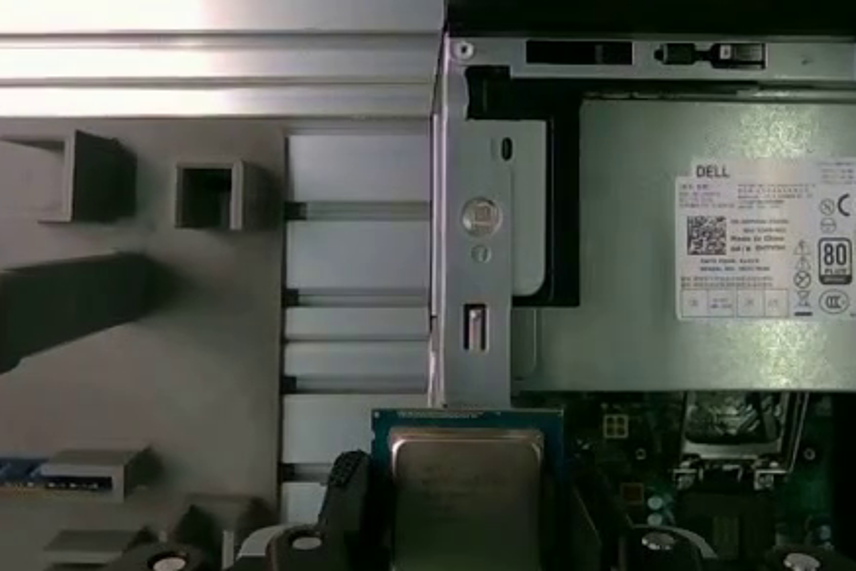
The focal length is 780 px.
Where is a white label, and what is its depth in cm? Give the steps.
Location: (782, 238)
Endpoints: (822, 159), (822, 318)
Apparent span = 318 - 159 = 159 px
Real span ~ 4.2 cm
Distance from the camera = focal length * real span / apparent span = 780 * 4.2 / 159 = 20.6 cm
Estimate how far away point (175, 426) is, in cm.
34.8
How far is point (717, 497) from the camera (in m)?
0.336
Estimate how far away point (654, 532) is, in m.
0.113
